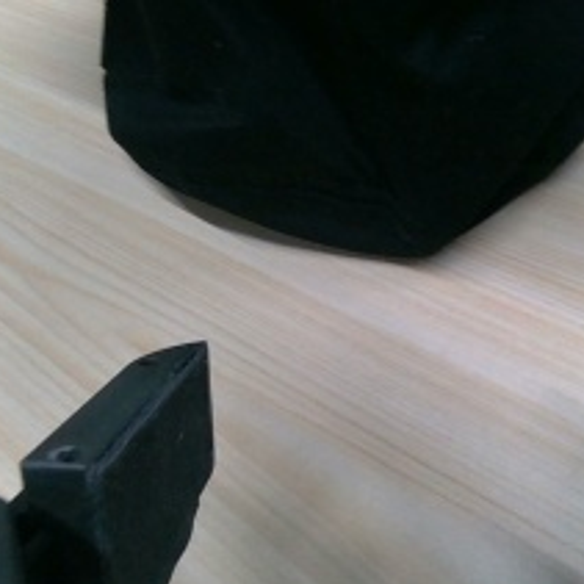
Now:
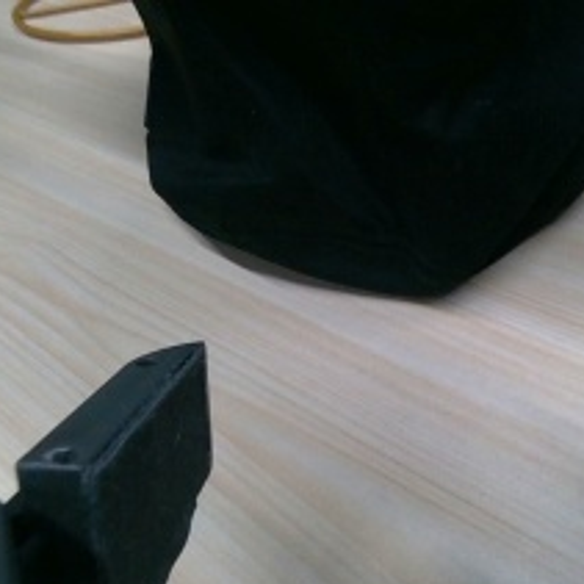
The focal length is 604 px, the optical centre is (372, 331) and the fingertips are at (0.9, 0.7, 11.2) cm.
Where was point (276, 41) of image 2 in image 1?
out of view
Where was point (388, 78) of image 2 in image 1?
[370, 8]
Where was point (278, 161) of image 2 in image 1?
[245, 103]
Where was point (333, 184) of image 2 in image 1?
[307, 130]
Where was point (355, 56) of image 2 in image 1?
out of view
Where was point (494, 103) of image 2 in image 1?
[487, 43]
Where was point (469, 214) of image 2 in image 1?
[456, 167]
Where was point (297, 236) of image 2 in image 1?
[268, 189]
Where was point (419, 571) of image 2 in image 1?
[398, 553]
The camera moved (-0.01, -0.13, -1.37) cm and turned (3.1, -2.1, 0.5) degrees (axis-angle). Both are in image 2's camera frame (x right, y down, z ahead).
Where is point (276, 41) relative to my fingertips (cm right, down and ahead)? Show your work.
In image 1: out of view, so can't triangulate
Depth by eye ≈ 15.3 cm
Right of the camera = (x − centre x) × depth / focal length = (276 − 372) × 15.3 / 604 = -2.4 cm
Down from the camera = (y − centre y) × depth / focal length = (41 − 331) × 15.3 / 604 = -7.3 cm
Offset = (right, down, depth) − fingertips = (-2.4, -7.3, 15.3) − (0.9, 0.7, 11.2) = (-3.3, -8.0, 4.1) cm
Between the fingers? no
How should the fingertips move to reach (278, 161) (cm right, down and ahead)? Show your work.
In image 1: (245, 103)
Lens distortion: small
With the camera's turn undone = (245, 103) rotated by (-3.1, 2.1, -0.5) degrees = (268, 142)
Shift in y = 142 − 161 = -19 px
Pixels from centre = 142 − 331 = -189 px
Depth = (focal length × move down − pixels from centre × move ahead) / shift = (604 × (-0.13) − (-189) × (-1.37)) / (-19) = (-78.52 − 258.93) / (-19) = -337.45 / (-19) = 17.8 cm
Right of the camera = (x − centre x) × depth / focal length = (278 − 372) × 17.8 / 604 = -2.8 cm
Down from the camera = (y − centre y) × depth / focal length = (161 − 331) × 17.8 / 604 = -5.0 cm
Offset = (right, down, depth) − fingertips = (-2.8, -5.0, 17.8) − (0.9, 0.7, 11.2) = (-3.7, -5.7, 6.6) cm
Between the fingers? no
